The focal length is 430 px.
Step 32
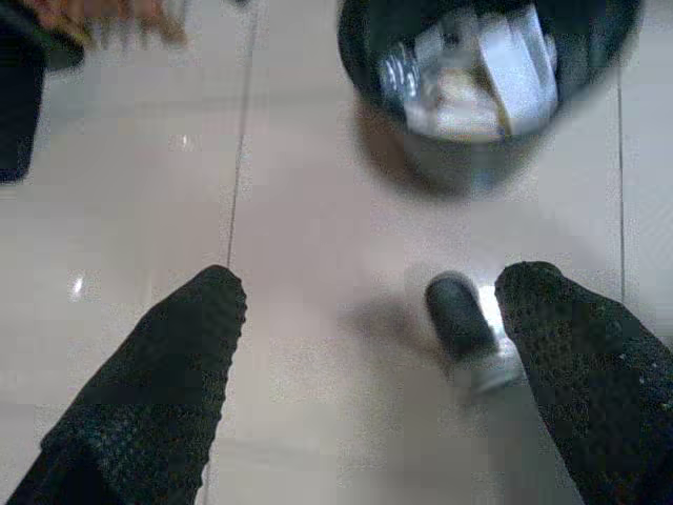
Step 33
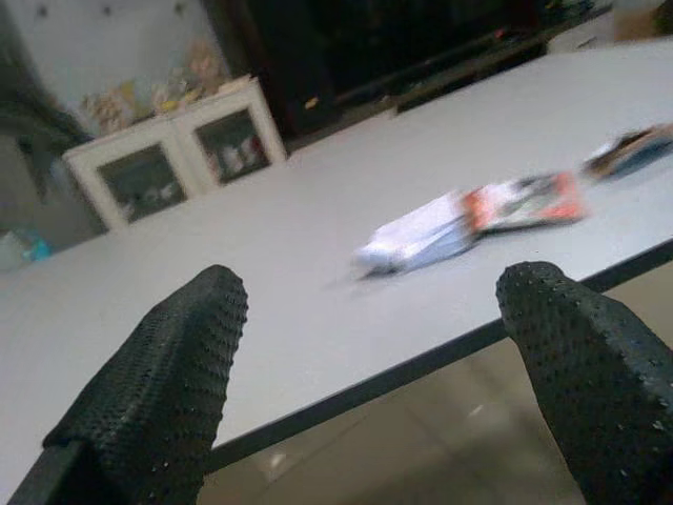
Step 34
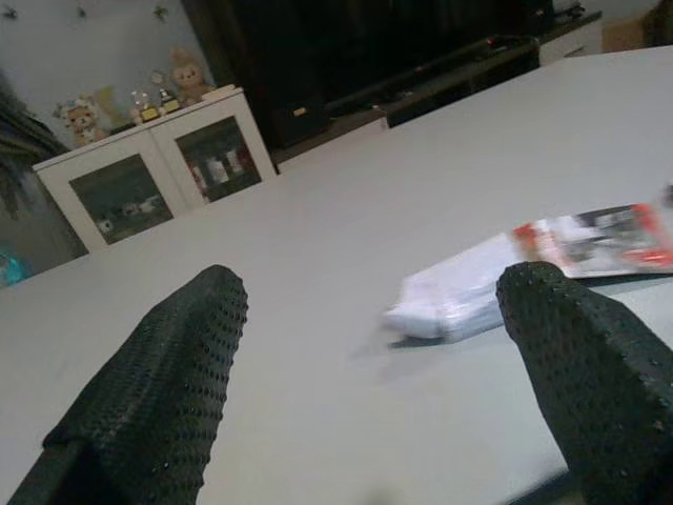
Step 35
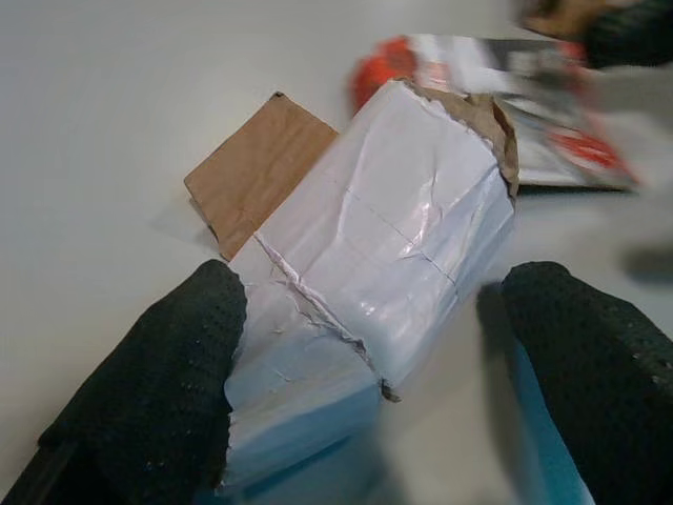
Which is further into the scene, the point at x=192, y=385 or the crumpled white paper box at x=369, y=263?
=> The crumpled white paper box at x=369, y=263
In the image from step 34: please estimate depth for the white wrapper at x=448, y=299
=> About 0.257 meters
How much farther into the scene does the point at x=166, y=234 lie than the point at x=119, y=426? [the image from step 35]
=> About 0.058 meters
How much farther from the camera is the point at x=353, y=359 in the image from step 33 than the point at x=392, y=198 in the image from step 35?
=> 0.171 meters
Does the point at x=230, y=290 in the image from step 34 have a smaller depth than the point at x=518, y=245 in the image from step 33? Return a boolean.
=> True
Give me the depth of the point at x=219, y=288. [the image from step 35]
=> About 0.085 meters
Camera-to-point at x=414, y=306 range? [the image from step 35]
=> About 0.088 meters
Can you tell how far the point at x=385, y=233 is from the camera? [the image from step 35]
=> About 0.089 meters
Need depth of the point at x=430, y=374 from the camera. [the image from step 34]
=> About 0.236 meters
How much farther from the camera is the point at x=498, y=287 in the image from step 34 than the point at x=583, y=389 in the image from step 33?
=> 0.036 meters
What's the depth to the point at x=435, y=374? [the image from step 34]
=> About 0.235 meters
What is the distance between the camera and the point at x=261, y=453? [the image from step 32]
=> About 0.626 meters
